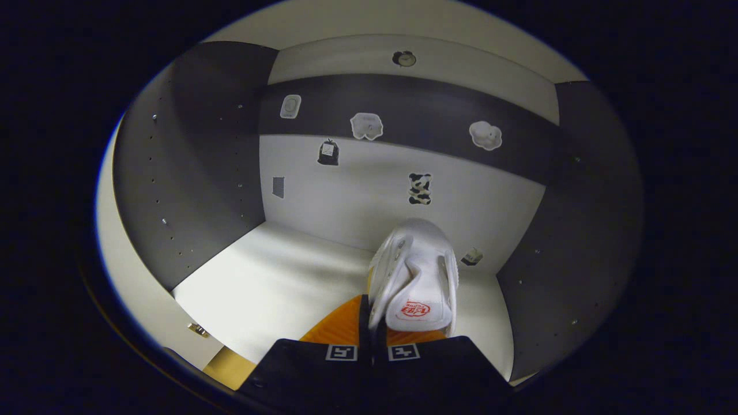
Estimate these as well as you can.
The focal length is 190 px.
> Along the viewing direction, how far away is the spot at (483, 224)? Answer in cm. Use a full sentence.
In camera coordinates, the spot at (483, 224) has a depth of 23.6 cm.
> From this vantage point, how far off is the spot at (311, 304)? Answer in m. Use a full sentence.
The spot at (311, 304) has a depth from the camera of 0.195 m.
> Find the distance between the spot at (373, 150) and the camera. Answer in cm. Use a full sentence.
The spot at (373, 150) is at a depth of 22.9 cm.
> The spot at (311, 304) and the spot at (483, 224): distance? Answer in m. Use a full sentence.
distance from the spot at (311, 304) to the spot at (483, 224) is roughly 0.268 m
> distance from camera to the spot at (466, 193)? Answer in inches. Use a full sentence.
The camera is separated from the spot at (466, 193) by 8.8 in.
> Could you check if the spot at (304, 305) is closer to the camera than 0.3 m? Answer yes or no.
yes
